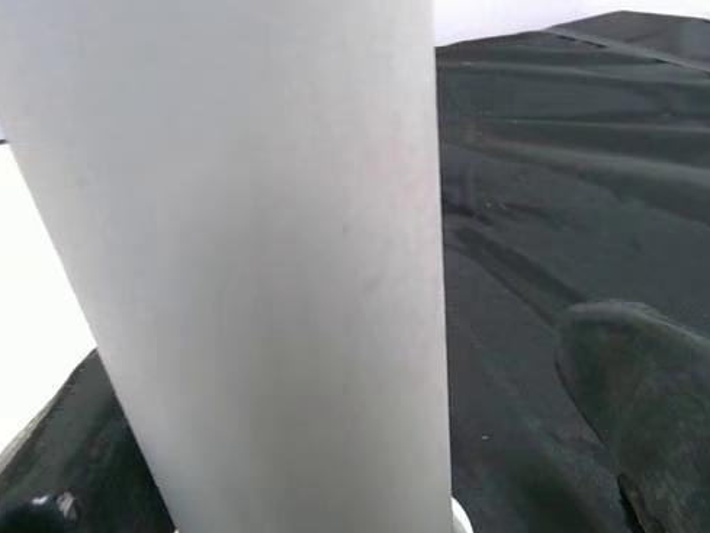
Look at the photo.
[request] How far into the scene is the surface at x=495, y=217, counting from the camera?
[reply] Approximately 0.352 metres
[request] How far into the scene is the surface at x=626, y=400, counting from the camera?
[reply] Approximately 0.076 metres
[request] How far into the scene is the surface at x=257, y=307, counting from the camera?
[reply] Approximately 0.053 metres
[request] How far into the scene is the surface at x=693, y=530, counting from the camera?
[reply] Approximately 0.064 metres
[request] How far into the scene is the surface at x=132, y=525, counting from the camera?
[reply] Approximately 0.063 metres
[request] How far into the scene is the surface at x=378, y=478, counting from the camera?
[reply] Approximately 0.062 metres
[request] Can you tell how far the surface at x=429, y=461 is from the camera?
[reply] Approximately 0.069 metres
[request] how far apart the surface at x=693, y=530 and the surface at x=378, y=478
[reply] Approximately 0.035 metres
